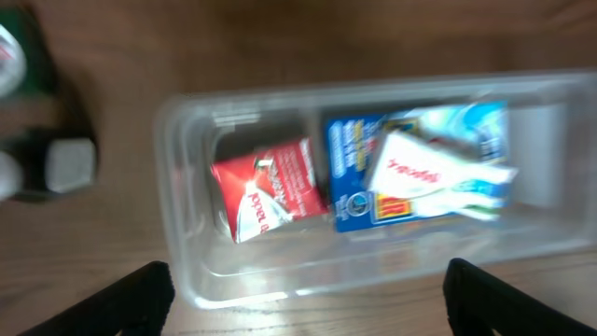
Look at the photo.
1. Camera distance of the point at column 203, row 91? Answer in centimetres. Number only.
26.7
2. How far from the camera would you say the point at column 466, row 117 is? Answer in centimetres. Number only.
27.8
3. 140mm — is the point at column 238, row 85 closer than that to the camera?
Nope
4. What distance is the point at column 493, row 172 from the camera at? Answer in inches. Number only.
10.3
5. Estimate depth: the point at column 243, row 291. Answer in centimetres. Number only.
29.4
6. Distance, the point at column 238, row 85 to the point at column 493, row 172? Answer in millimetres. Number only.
238
